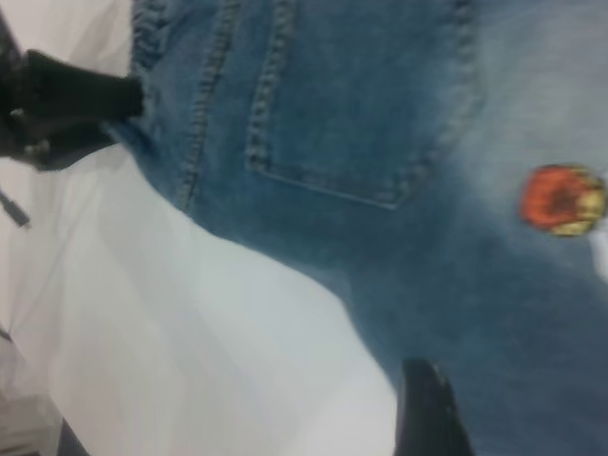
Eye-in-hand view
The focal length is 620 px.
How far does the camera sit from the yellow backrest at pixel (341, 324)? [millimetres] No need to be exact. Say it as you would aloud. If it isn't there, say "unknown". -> unknown
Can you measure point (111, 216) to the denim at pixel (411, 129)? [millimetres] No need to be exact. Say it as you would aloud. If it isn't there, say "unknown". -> Two hundred ninety-six millimetres.
